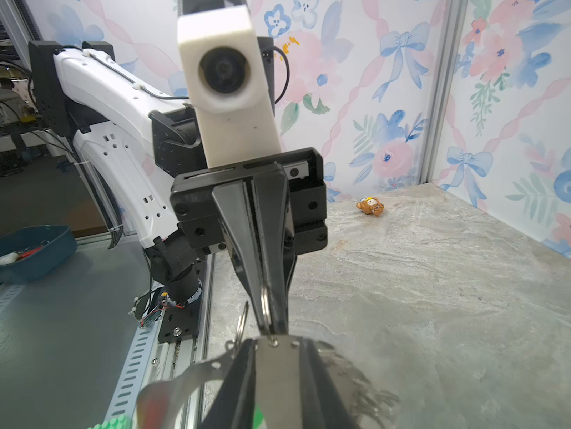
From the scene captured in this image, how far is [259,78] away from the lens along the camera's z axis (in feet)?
0.36

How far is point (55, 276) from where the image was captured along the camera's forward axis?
0.61 meters

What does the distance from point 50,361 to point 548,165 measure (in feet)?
3.40

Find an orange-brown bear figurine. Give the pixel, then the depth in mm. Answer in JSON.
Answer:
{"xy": [370, 206], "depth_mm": 667}

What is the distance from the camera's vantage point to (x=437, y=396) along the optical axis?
0.32m

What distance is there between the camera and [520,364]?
0.34 m

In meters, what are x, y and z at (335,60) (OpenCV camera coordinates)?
(0.133, -0.383, 0.645)

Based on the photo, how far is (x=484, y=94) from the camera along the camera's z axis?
624 millimetres

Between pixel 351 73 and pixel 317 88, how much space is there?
0.336 ft

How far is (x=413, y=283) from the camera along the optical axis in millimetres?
471

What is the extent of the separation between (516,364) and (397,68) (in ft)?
2.21

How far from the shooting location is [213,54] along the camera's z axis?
0.10 metres

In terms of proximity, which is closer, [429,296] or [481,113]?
[429,296]

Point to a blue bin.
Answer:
(19,251)

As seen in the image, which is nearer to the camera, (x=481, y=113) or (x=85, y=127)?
(x=85, y=127)

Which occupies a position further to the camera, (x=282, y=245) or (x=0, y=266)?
(x=0, y=266)

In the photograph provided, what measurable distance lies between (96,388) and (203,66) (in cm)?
48.5

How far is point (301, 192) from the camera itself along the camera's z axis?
0.17m

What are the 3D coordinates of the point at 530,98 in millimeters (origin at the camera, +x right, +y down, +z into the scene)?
(534, -234, 535)
